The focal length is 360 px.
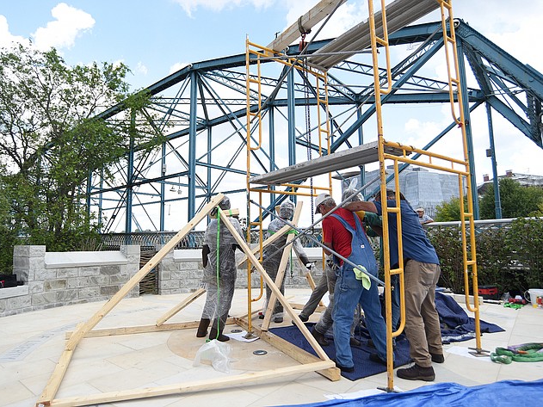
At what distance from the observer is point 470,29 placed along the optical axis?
32.7 feet

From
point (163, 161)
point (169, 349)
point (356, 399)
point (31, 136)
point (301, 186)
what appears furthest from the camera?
point (163, 161)

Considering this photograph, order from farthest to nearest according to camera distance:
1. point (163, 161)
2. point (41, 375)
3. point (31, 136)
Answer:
point (163, 161) → point (31, 136) → point (41, 375)

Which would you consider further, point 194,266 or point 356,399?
point 194,266

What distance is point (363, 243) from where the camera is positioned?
3.67 meters

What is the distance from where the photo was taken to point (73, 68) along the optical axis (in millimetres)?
11476

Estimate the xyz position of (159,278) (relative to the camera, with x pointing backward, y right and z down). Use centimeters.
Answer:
(-896, -282, 189)

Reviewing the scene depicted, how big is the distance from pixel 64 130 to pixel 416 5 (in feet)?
34.0

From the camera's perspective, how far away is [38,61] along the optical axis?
1109cm

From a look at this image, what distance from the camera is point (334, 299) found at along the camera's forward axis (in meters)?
3.64

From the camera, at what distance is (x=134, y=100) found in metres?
12.8

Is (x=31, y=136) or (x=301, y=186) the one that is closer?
(x=301, y=186)

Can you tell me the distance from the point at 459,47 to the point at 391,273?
979 centimetres

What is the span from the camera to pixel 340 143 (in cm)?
1159

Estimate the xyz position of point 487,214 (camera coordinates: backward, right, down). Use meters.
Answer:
(-30.44, 18.26, 0.95)

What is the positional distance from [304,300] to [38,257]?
533 cm

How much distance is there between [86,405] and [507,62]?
37.4 ft

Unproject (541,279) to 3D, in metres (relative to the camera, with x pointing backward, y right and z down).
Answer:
(-6.84, 5.13, 1.44)

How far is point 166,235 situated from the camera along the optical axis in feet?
45.6

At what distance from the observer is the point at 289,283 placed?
977cm

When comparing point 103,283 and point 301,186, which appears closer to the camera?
point 301,186

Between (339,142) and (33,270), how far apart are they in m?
8.92

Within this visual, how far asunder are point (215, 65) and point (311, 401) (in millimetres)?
12453
